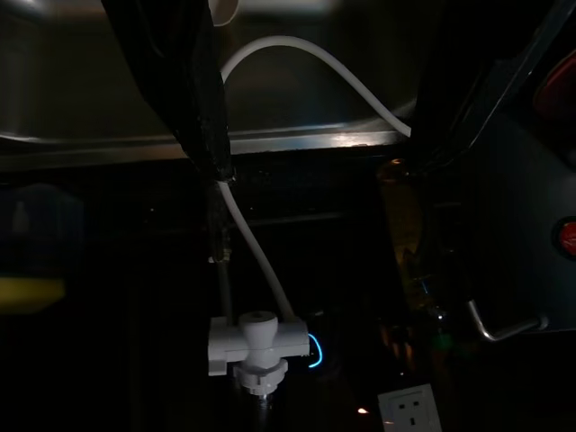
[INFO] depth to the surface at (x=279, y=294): 0.381 meters.
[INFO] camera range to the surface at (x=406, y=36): 0.416 meters.
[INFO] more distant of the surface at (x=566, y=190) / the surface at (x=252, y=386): The surface at (x=566, y=190).
